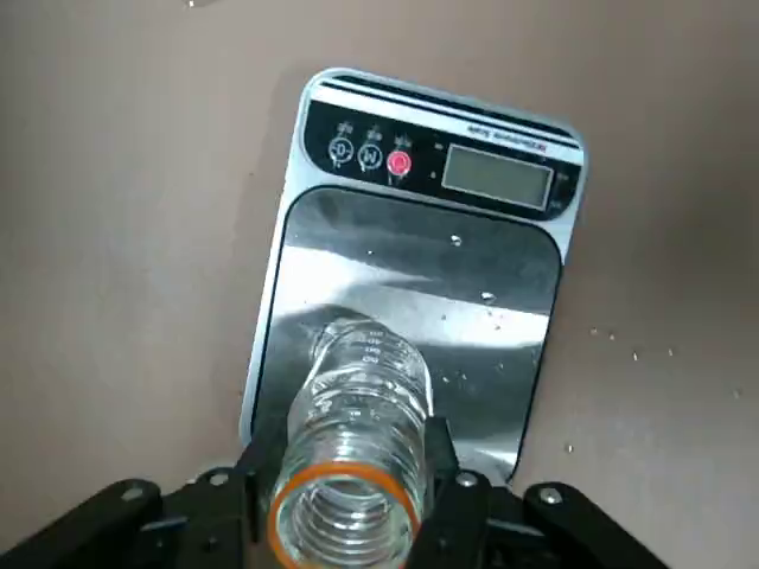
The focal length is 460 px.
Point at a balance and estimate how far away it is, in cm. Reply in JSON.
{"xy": [431, 202], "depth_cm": 23.2}
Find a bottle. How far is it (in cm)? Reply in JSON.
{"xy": [351, 483], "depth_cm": 13.8}
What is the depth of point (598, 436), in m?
0.27
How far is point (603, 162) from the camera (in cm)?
25.1
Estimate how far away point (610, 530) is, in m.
0.09
